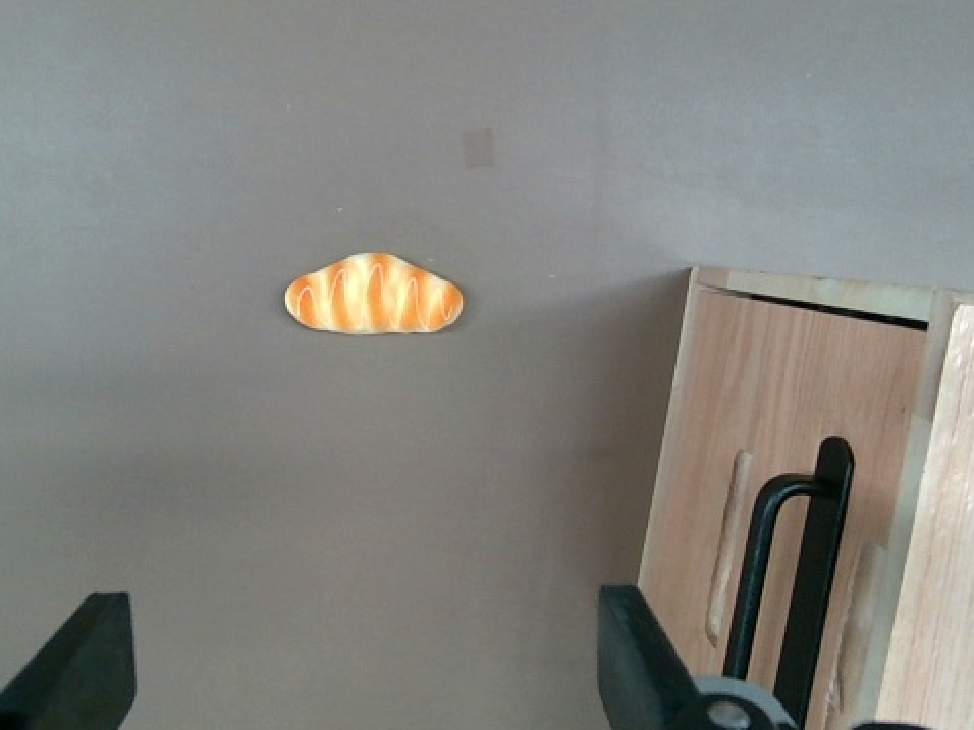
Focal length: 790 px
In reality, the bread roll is 6 cm wide.
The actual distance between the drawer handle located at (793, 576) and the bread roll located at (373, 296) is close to 33 cm.
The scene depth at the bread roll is 59 cm.
